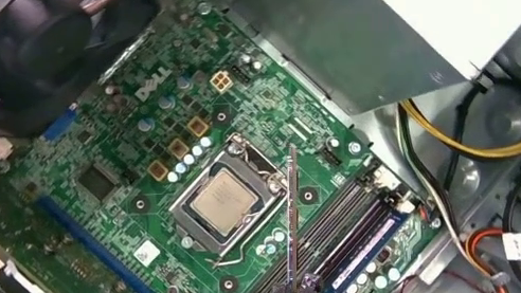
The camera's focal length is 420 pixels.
**Give three numbers, x, y, z, in inches: the position of the CPU socket relative to the camera, with axes x right, y down, z forward.**
-0.7, 1.3, 10.3

